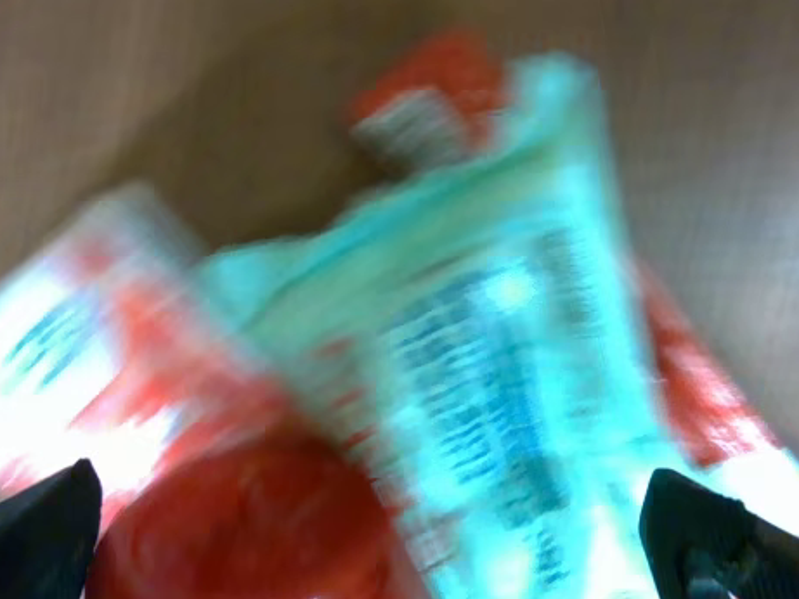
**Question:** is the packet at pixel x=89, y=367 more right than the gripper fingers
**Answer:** no

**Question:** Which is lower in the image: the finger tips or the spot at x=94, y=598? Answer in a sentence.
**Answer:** In the image, the spot at x=94, y=598 appears lower than the finger tips.

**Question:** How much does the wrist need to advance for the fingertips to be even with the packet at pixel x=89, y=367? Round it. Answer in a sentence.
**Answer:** Along the gripper's pointing direction, the packet at pixel x=89, y=367 lies ahead of the fingertips by 5 cm.

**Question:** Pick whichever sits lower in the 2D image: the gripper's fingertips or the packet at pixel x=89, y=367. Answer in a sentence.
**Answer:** The gripper's fingertips are lower in the 2D image.

